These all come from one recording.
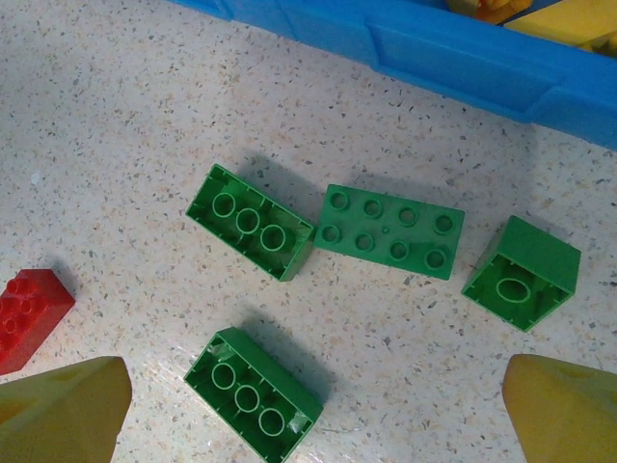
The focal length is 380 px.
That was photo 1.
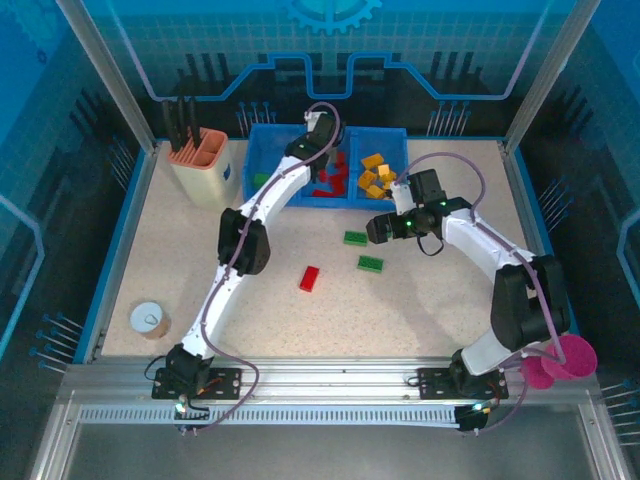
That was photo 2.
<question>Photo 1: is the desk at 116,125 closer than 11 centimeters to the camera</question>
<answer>No.</answer>
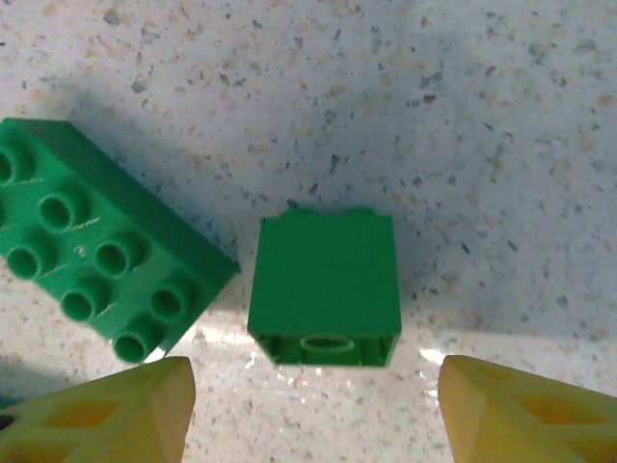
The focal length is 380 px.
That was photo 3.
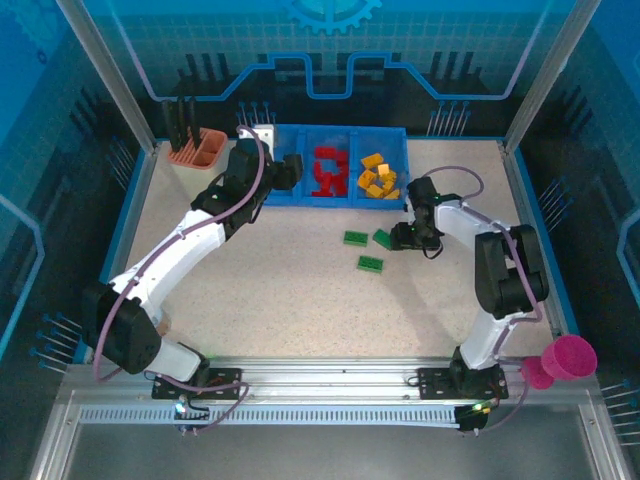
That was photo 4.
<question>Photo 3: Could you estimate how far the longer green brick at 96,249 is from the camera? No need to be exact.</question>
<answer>9 centimeters.</answer>
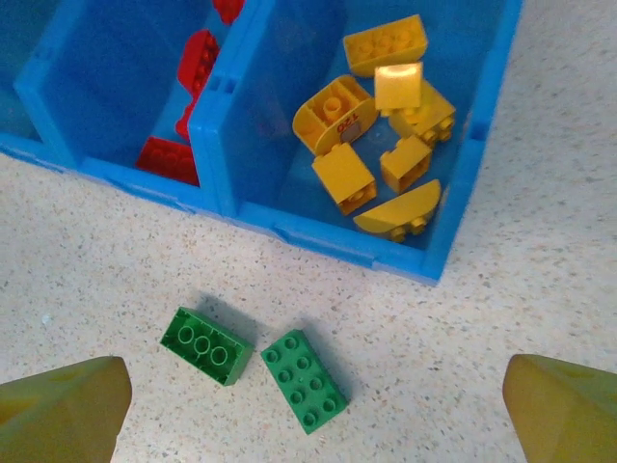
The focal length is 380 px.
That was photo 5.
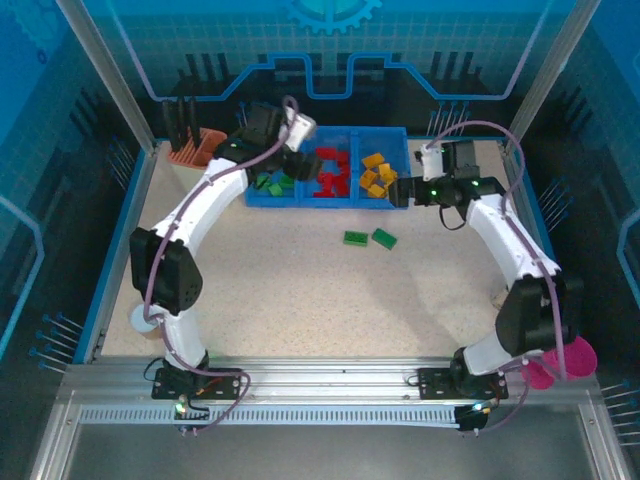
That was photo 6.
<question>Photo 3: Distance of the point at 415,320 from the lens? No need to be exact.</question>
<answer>11 centimeters.</answer>
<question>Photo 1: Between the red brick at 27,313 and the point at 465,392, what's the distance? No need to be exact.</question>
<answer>25 centimeters.</answer>
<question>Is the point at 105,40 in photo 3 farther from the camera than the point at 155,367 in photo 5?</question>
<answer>No.</answer>
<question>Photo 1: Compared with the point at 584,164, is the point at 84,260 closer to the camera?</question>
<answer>No.</answer>
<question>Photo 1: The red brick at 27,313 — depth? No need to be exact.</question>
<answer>22 centimeters.</answer>
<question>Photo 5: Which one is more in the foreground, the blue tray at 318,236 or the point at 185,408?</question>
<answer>The blue tray at 318,236.</answer>
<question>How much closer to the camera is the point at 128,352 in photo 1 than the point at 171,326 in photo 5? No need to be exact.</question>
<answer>6 centimeters.</answer>
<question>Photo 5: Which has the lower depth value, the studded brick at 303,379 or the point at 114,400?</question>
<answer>The point at 114,400.</answer>
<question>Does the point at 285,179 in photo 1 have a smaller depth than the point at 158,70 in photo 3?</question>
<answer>No.</answer>
